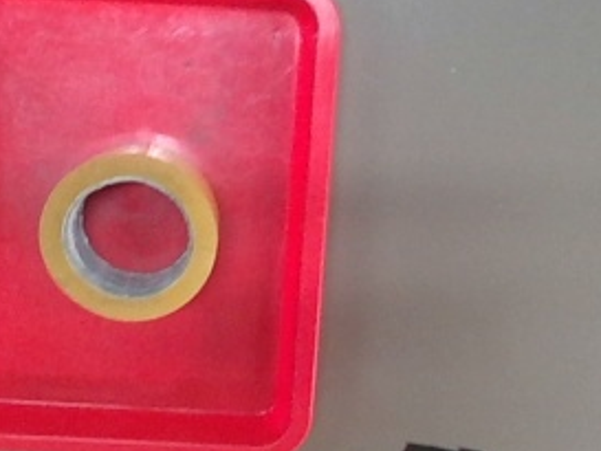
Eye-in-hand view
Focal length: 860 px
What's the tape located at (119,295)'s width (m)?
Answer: 0.112
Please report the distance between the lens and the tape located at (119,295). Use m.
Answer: 0.558
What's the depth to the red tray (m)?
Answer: 0.576
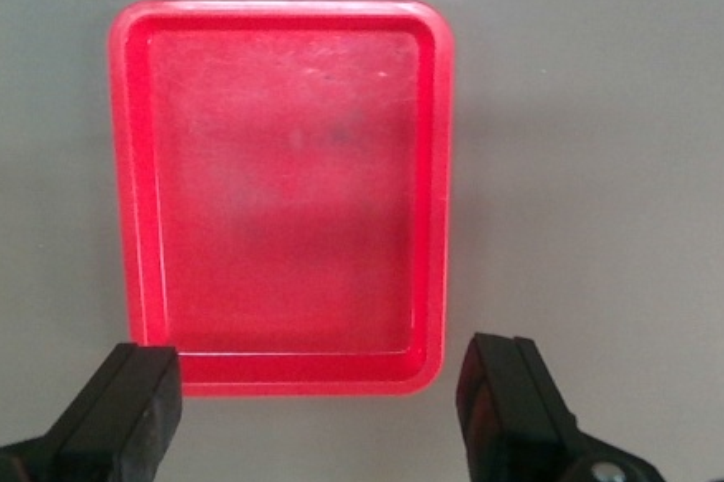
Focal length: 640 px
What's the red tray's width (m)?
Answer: 0.264
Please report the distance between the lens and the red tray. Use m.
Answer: 0.533
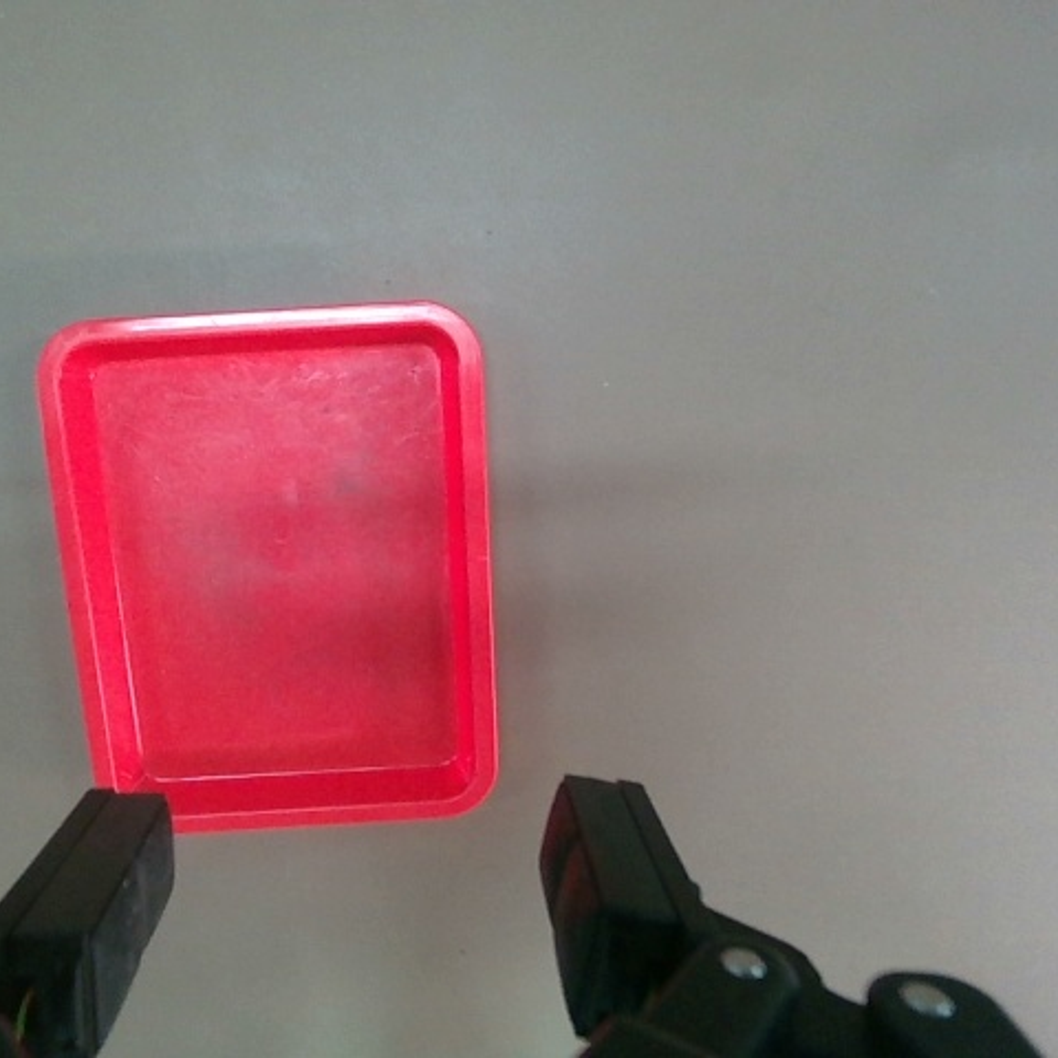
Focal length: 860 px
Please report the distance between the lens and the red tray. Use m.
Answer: 0.547
